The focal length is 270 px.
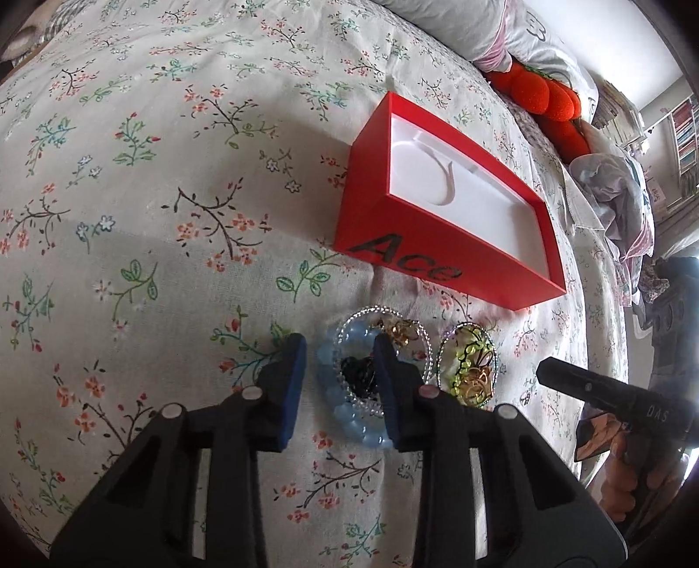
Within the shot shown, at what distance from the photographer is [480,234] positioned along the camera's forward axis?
0.514ft

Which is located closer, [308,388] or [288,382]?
[288,382]

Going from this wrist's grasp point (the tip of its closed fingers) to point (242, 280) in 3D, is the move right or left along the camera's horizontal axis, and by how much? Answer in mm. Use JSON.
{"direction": "left", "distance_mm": 45}

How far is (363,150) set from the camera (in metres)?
0.15

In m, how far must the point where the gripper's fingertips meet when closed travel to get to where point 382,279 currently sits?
0.05

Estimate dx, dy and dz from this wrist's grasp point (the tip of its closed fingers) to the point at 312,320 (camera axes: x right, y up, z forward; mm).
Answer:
(-12, 12, 2)

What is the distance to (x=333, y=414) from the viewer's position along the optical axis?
123 millimetres

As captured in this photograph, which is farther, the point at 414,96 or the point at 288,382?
the point at 414,96

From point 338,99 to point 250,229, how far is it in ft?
0.48

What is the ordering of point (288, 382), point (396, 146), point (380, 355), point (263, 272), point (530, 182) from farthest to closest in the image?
point (530, 182) > point (396, 146) > point (263, 272) > point (380, 355) > point (288, 382)

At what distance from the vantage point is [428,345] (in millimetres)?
149

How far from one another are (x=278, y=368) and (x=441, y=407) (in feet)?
0.19

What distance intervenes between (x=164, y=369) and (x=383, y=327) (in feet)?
0.38

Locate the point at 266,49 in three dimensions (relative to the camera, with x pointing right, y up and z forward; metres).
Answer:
(-0.077, 0.242, 0.205)

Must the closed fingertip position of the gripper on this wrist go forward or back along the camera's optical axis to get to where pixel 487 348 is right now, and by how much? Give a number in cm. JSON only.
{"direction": "forward", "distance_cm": 2.7}

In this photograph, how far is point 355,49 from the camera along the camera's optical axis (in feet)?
0.81

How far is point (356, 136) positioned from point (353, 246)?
0.332 feet

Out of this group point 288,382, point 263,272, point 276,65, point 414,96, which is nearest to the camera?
point 288,382

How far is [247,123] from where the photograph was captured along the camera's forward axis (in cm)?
14.9

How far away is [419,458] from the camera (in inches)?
4.90

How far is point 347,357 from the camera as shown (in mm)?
133

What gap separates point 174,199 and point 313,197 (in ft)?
0.26

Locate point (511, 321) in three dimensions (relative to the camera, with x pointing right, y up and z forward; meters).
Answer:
(0.146, -0.039, 0.189)

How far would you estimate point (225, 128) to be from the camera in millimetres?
141

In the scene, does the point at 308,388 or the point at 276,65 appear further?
the point at 276,65

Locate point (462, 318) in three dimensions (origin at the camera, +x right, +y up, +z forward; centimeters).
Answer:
(8.6, -3.0, 17.1)

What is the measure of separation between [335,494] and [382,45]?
45.2 centimetres
